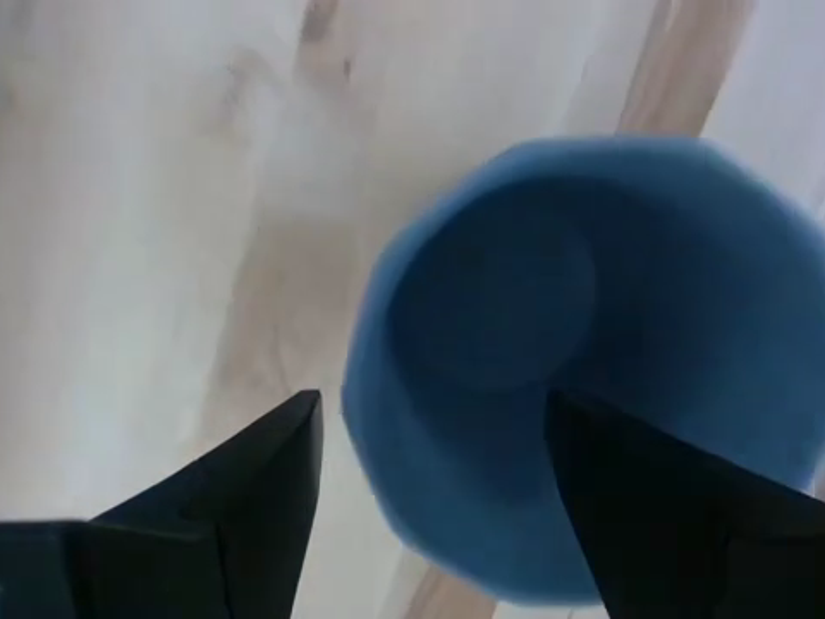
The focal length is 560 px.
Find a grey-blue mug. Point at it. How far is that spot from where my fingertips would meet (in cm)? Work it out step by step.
Where the fingertips would meet: at (432, 412), depth ≈ 11.0 cm
Grey-blue mug: at (612, 274), depth ≈ 17.3 cm
Ahead = object depth - fingertip depth = 17.3 - 11.0 = 6.3 cm
Right of the fingertips ≈ 6.2 cm
Down from the fingertips ≈ -3.2 cm
Total distance = √(ahead² + right² + down²) = √(6.3² + 6.2² + (-3.2)²) = 9.4 cm
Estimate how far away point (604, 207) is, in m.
0.154
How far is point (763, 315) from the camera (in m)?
0.108
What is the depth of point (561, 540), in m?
0.114
